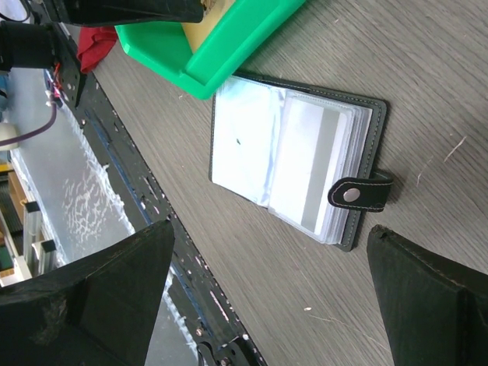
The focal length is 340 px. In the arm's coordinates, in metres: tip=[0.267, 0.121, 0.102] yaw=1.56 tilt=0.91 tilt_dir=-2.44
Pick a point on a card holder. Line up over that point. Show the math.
Card holder: pixel (358, 194)
Where the gripper would land: (331, 206)
Error right in the picture ≈ 0.012 m
Error up in the picture ≈ 0.008 m
Picture right, in the arm's axes = (cos(yaw), sin(yaw)) = (cos(1.56), sin(1.56)) = (0.011, 1.000)
Picture up, in the arm's axes = (-sin(yaw), cos(yaw)) = (-1.000, 0.011)
Move = error right · picture right + error up · picture up = 0.012 · (0.011, 1.000) + 0.008 · (-1.000, 0.011) = (-0.008, 0.012) m
New position = tip + move = (0.267, 0.121) + (-0.008, 0.012) = (0.259, 0.133) m
Distance to move = √((-0.008)² + 0.012²) = 0.014 m
Already lined up (within 0.02 m)? 0.014 < 0.02, so yes
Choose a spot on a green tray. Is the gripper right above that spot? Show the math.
Green tray: pixel (154, 42)
Where the gripper would land: (331, 206)
Error right in the picture ≈ -0.139 m
Error up in the picture ≈ 0.101 m
Picture right, in the arm's axes = (cos(yaw), sin(yaw)) = (cos(1.56), sin(1.56)) = (0.011, 1.000)
Picture up, in the arm's axes = (-sin(yaw), cos(yaw)) = (-1.000, 0.011)
Move = error right · picture right + error up · picture up = -0.139 · (0.011, 1.000) + 0.101 · (-1.000, 0.011) = (-0.103, -0.138) m
New position = tip + move = (0.267, 0.121) + (-0.103, -0.138) = (0.164, -0.017) m
Distance to move = √((-0.103)² + (-0.138)²) = 0.172 m
Lined up (within 0.02 m)? 0.172 ≥ 0.02, so no
